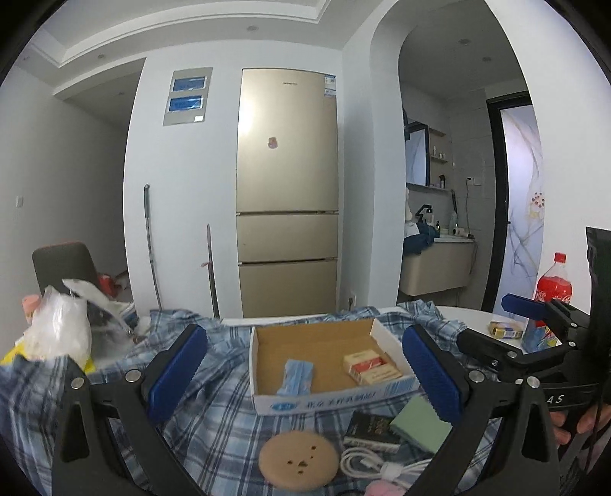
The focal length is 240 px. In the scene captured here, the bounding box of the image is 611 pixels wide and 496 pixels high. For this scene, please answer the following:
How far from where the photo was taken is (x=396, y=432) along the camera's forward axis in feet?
0.624

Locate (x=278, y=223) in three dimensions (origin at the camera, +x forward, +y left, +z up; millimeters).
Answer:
(1137, 133, 169)

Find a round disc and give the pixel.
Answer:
[298, 459]

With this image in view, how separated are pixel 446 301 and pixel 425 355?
8.149ft

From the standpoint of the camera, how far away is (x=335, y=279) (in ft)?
4.154

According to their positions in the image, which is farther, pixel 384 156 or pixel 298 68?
pixel 298 68

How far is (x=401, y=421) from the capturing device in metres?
0.199

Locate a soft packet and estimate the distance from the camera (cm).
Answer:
[298, 377], 28.4 cm

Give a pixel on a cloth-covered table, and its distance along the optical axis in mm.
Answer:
[464,314], 518 mm

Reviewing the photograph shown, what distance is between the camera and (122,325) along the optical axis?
1.051ft

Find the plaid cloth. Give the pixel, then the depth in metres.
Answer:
(214, 427), 0.215 metres

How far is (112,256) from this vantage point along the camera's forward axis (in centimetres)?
256.2

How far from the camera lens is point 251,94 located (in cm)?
96.1

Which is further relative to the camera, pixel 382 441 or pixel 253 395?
pixel 253 395

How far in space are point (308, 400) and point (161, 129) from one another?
184.0 centimetres

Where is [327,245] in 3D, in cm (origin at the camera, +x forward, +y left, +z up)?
(122.0, -11.2, 6.0)

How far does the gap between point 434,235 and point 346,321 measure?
1293mm

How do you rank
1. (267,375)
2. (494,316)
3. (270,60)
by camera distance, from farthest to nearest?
(270,60) > (494,316) > (267,375)

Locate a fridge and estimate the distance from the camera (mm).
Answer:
(286, 190), 1113 mm

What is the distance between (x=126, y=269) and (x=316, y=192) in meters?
3.543

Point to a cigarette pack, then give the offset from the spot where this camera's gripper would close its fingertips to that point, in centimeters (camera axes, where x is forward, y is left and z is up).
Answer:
(372, 366), offset (18.8, -10.2, -13.0)

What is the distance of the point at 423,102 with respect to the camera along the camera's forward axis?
66.63 inches

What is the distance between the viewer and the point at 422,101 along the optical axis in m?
1.689
